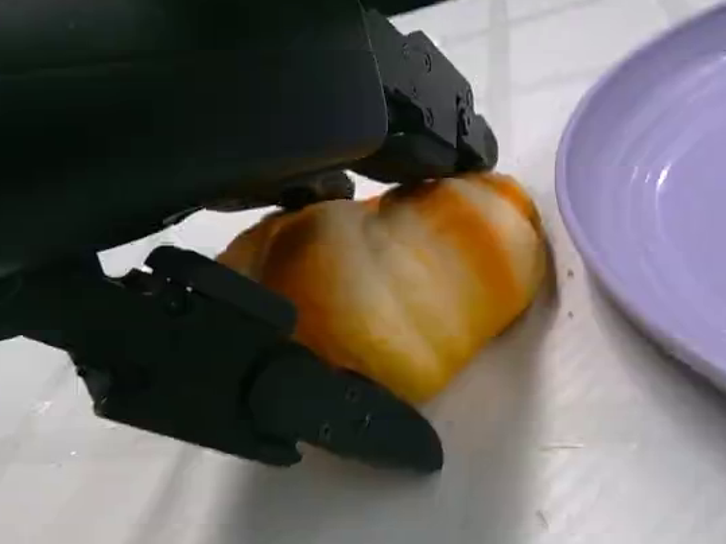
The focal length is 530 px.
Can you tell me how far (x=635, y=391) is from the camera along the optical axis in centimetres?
12.3

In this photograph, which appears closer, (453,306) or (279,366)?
(279,366)

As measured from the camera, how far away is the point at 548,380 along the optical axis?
0.442ft

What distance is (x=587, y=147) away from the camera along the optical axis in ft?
0.545

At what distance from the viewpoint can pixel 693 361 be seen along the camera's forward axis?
0.097 meters

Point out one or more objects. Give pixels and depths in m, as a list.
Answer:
- small oval bread roll (398,279): 0.131 m

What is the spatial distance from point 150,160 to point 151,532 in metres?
0.125

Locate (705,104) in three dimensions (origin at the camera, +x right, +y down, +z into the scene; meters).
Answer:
(0.118, -0.059, 0.177)

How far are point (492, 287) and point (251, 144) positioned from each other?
8.7cm

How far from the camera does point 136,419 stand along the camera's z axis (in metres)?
0.083

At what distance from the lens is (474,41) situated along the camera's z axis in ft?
1.058

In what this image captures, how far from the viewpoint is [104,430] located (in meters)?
0.188

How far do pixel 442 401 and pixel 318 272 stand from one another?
5.0 centimetres

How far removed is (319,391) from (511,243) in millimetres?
72

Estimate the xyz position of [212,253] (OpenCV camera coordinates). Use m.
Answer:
(-0.069, -0.008, 0.250)

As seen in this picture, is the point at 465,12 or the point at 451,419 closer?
the point at 451,419

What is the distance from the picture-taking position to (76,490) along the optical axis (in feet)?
0.564
